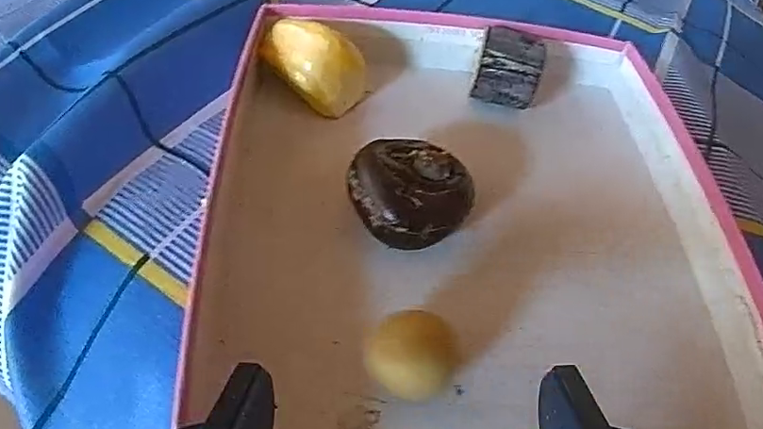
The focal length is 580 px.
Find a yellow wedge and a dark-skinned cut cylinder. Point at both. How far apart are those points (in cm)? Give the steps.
Yellow wedge: pixel (315, 68), depth ≈ 23.3 cm
Dark-skinned cut cylinder: pixel (510, 68), depth ≈ 24.5 cm
Gap in the image plane ≈ 8.4 cm
Depth gap = 24.5 - 23.3 = 1.2 cm
Straight-line distance = √(gap in the image plane² + depth gap²) = √(8.4² + 1.2²) = 8.5 cm
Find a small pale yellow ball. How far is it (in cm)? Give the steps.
Position in the image: (411, 354)
Opposite edges: (367, 343), (456, 365)
Apparent size = √((456 - 367)² + (365 - 343)²) = 92 px
True size ≈ 2.6 cm
Distance = focal length × true size / apparent size = 580 × 2.6 / 92 = 16.4 cm
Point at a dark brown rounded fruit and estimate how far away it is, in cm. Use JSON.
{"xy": [409, 193], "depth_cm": 19.5}
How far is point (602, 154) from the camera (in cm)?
25.9
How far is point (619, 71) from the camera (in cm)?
28.1
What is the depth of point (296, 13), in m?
0.255
